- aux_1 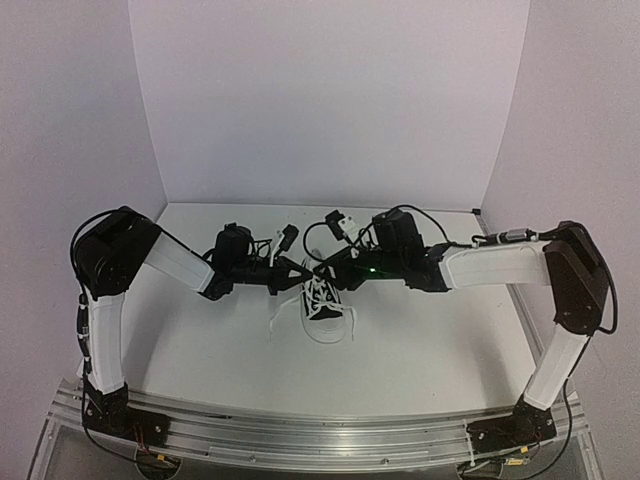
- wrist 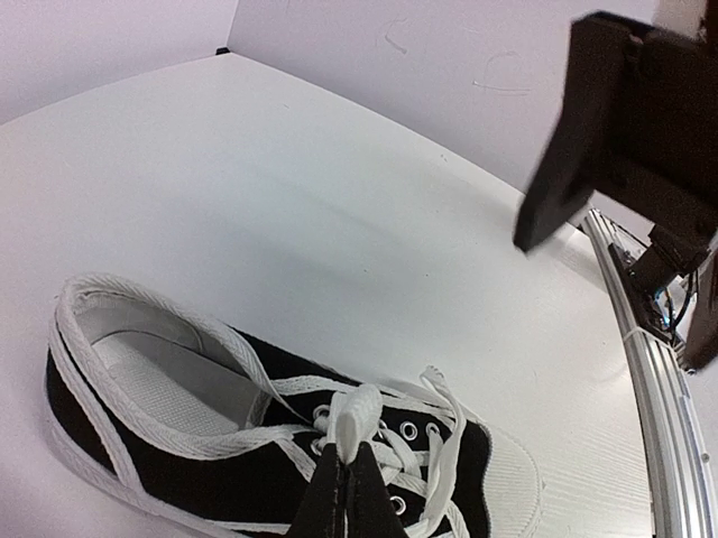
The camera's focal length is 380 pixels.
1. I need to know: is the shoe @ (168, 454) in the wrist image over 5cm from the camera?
yes
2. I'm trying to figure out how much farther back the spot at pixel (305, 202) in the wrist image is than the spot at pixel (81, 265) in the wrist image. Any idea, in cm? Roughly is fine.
13cm
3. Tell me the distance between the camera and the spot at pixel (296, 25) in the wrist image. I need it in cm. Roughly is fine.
58cm
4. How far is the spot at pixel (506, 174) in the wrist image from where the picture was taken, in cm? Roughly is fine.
61cm
